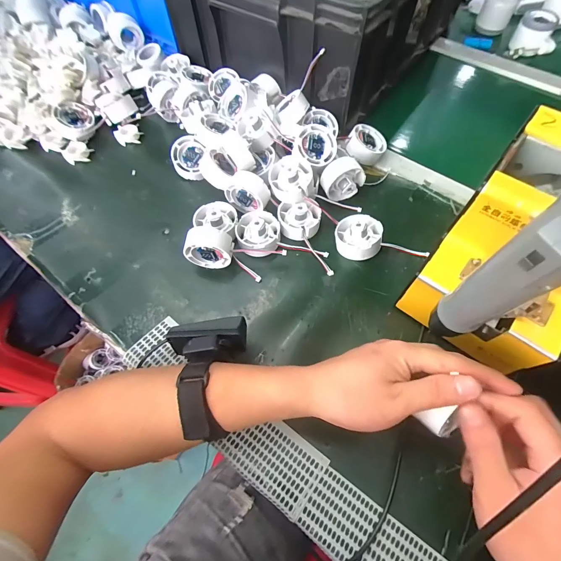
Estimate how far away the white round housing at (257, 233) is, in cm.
38.9
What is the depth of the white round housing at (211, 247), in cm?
36.7
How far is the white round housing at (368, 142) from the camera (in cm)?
45.3
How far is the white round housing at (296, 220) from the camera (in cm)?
40.0
